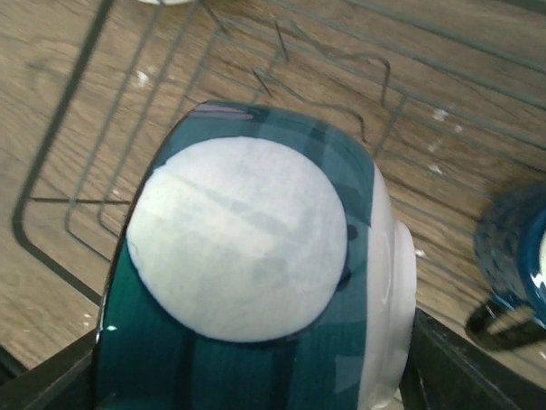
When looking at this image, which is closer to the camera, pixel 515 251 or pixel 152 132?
pixel 515 251

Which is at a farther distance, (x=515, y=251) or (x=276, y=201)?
(x=515, y=251)

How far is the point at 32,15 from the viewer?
0.38 m

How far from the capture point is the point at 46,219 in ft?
1.21

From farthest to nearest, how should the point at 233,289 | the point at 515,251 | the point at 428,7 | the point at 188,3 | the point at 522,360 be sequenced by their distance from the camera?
the point at 188,3
the point at 428,7
the point at 522,360
the point at 515,251
the point at 233,289

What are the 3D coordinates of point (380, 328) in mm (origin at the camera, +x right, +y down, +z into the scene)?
(21, 25, 71)

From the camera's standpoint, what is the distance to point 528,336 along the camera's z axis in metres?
0.18

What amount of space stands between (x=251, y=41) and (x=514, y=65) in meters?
0.21

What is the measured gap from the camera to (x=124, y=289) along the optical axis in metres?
0.06

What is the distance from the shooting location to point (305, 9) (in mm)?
304

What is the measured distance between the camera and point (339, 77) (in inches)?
11.61

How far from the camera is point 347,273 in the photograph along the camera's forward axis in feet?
0.23

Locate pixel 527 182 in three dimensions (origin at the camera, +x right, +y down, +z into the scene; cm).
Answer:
(18.7, -1.6, 25.9)

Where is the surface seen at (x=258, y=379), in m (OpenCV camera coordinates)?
(-0.003, 0.031, 0.062)

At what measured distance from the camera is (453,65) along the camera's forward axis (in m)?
0.27

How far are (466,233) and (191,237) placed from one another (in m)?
0.26

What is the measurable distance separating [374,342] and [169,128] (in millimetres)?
308

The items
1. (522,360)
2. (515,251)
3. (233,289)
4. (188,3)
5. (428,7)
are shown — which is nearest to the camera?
(233,289)

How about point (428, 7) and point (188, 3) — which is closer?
point (428, 7)

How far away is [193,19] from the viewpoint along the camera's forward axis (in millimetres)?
331

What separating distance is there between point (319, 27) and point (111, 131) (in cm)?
22.4

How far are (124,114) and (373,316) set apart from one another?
0.34m

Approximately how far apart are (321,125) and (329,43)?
0.24 metres
